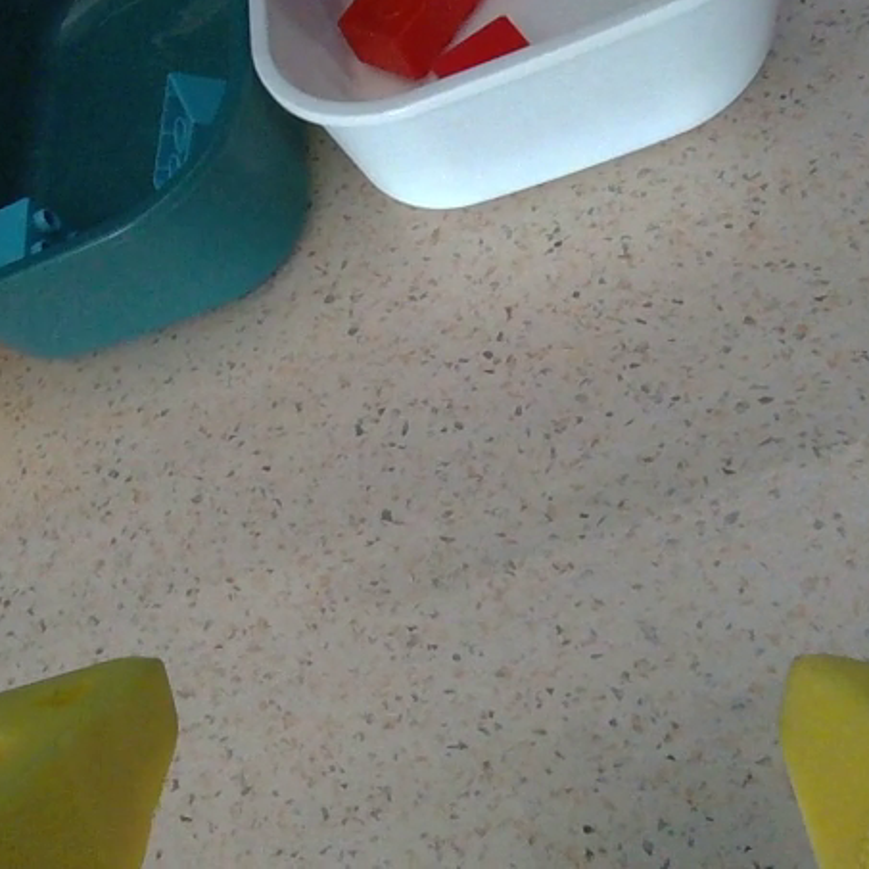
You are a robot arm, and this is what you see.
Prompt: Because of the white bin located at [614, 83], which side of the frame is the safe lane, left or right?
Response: left

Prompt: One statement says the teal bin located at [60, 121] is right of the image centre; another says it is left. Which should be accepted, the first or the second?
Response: the second

